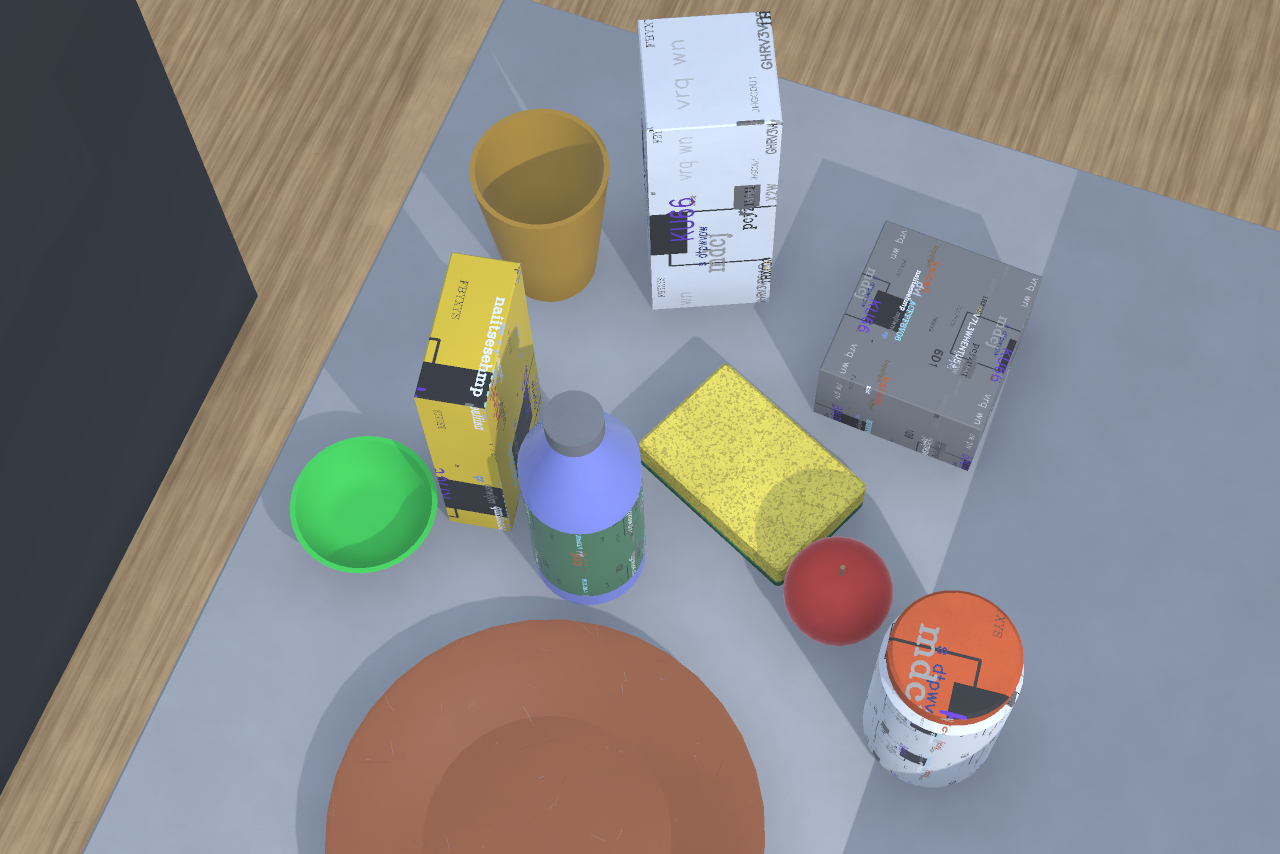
Question: Can you measure the bottle at column 583, row 500 to the jar at column 942, row 688?
Answer: About 19.9 centimetres apart.

Question: which is nearer, the jar at column 942, row 688 or the box at column 925, row 344
Answer: That's the jar.

Question: Tell me how far into the scene the bottle at column 583, row 500 sits, measured from the camera.
Answer: I'd say 102.1 centimetres.

Question: What is the direct line distance between the box at column 925, row 344 and the spot at pixel column 1179, row 610?
Answer: Straight line: 20.4 centimetres.

Question: How far is the spot at pixel column 1179, row 610 from where the picture was taken?
Answer: Approximately 113.7 centimetres.

Question: How far back from the lens is the spot at pixel column 600, row 453?
Answer: That's 100.9 centimetres.

